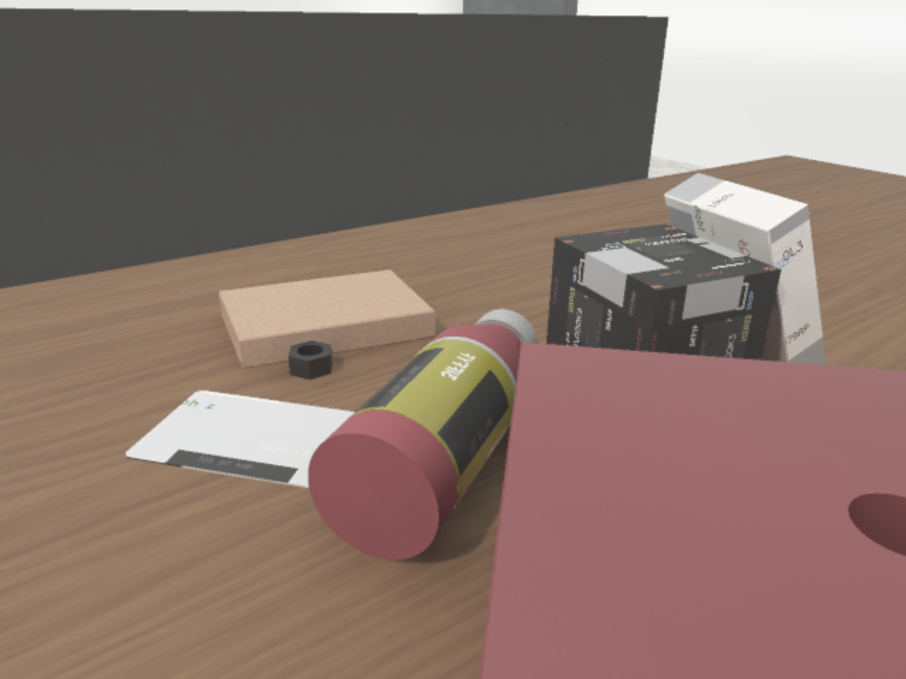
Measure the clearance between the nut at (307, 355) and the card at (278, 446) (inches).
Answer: 0.9
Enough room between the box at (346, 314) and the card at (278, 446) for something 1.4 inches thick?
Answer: no
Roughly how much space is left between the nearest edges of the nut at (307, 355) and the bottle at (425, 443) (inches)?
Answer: 2.3
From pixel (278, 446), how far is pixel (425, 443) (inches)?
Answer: 3.6
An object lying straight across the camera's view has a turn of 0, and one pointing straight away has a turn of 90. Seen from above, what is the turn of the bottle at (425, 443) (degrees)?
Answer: 67
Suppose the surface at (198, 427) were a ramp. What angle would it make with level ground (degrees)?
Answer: 0
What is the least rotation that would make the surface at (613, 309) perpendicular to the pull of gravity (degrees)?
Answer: 90
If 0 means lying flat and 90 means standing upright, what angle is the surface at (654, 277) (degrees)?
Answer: 0
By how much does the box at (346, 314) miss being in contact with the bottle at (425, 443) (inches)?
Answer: 2.0
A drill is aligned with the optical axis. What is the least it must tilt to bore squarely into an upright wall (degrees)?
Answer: 25
